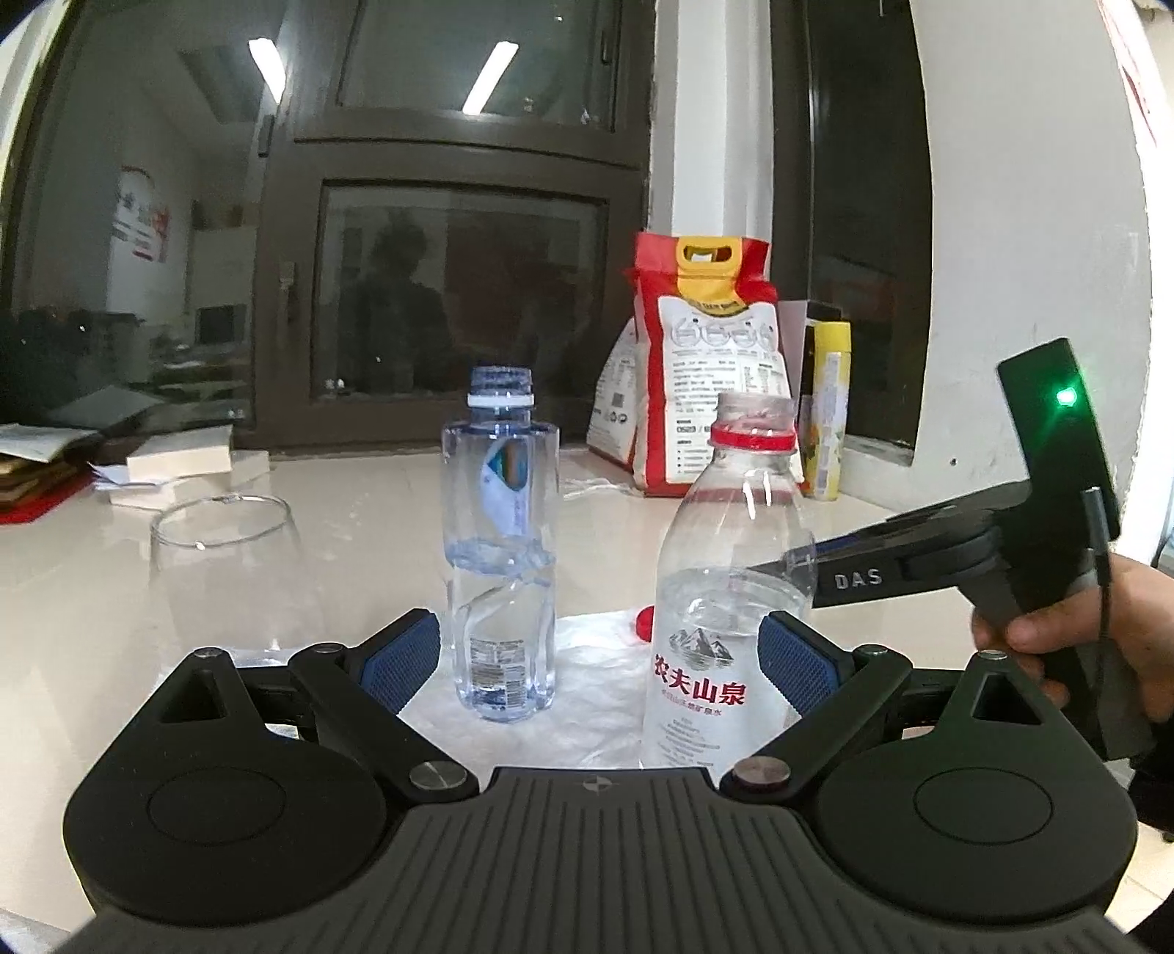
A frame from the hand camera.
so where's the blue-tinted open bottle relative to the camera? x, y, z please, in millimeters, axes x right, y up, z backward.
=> (-44, -33, -244)
